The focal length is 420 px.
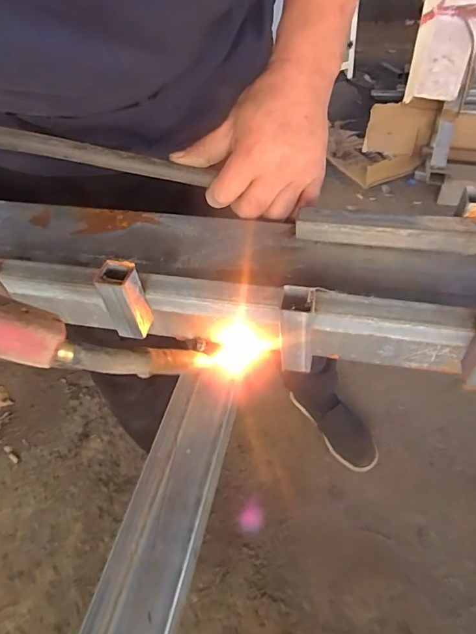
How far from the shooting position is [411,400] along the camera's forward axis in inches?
40.47

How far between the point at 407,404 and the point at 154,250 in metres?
0.88

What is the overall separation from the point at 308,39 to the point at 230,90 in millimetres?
149

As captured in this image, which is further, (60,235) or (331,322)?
(60,235)

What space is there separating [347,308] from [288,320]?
0.05 meters

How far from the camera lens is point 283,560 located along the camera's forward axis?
861mm

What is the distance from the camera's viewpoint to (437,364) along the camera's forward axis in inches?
12.86

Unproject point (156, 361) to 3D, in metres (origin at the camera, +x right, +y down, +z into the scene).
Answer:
(-0.055, 0.029, 0.295)

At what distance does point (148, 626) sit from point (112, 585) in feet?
0.10

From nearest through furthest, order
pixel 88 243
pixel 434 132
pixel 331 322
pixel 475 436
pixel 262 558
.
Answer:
pixel 331 322 → pixel 88 243 → pixel 262 558 → pixel 475 436 → pixel 434 132

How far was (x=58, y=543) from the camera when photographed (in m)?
0.94

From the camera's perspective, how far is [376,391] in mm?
1055

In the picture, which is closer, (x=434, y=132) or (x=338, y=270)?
(x=338, y=270)

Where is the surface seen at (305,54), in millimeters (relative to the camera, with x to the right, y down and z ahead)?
(53, -206, 310)

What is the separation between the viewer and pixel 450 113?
1.39m

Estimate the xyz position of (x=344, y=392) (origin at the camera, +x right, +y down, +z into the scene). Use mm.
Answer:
(269, 187, 1058)

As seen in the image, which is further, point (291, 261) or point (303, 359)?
point (291, 261)

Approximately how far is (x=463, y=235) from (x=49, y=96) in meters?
0.31

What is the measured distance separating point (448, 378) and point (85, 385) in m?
0.95

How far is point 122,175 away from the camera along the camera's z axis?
48.5 centimetres

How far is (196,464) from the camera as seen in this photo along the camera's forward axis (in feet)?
1.04

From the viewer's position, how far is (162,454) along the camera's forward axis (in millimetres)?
323

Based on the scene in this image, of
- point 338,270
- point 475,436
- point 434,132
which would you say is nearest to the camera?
point 338,270
